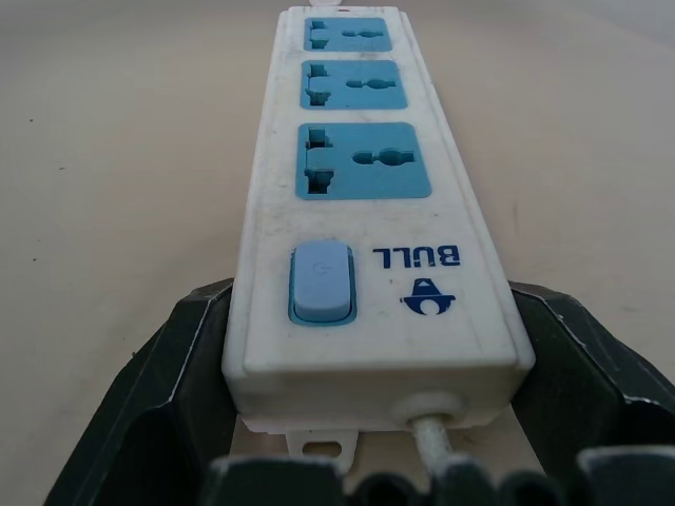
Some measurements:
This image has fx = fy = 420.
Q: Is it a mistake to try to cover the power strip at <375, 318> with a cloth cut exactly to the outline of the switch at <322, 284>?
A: yes
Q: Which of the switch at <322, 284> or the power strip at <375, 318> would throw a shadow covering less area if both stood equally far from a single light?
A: the switch
